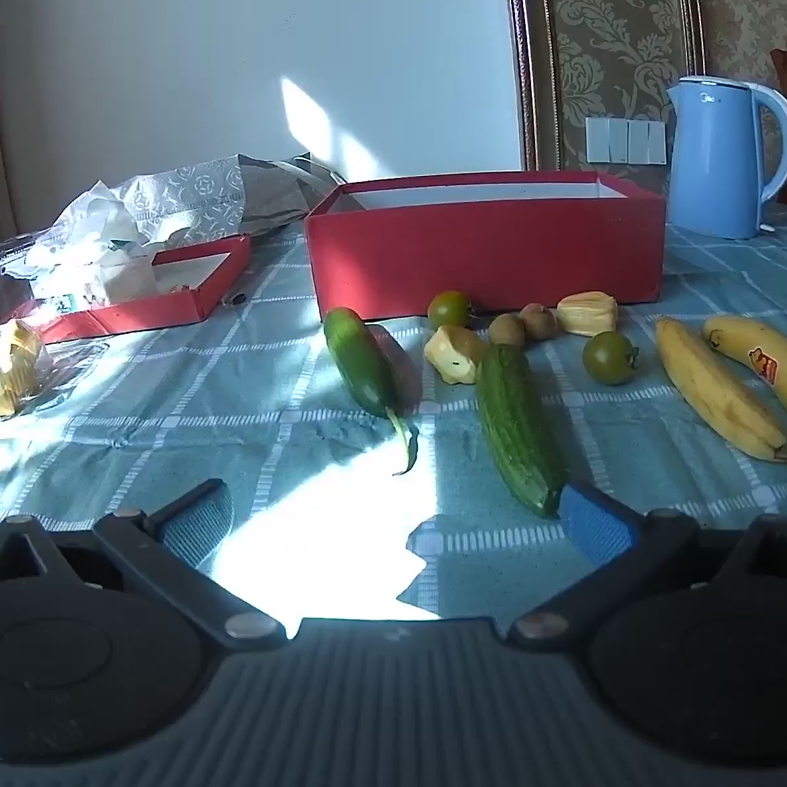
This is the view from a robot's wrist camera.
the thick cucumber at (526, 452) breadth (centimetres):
3.1
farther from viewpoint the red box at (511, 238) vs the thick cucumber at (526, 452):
red box
